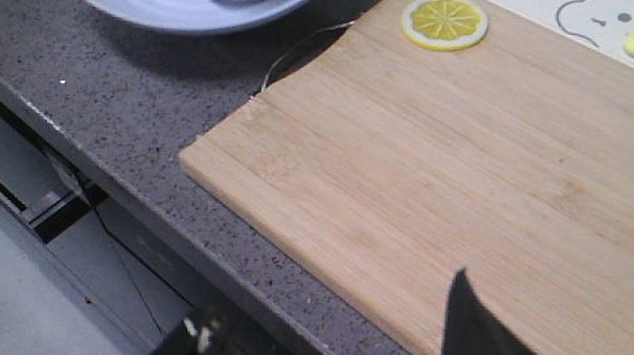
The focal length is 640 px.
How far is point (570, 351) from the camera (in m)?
0.293
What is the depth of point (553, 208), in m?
0.343
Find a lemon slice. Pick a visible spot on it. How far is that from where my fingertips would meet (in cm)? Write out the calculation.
Where the fingertips would meet: pixel (338, 349), depth ≈ 11.7 cm
Lemon slice: pixel (443, 22), depth ≈ 43.6 cm
Ahead = object depth - fingertip depth = 43.6 - 11.7 = 31.9 cm
Right of the fingertips ≈ 8.0 cm
Down from the fingertips ≈ -13.4 cm
Distance = √(ahead² + right² + down²) = √(31.9² + 8.0² + (-13.4)²) = 35.5 cm
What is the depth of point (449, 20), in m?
0.437
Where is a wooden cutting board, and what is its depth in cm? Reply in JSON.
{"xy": [523, 159], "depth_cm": 36.4}
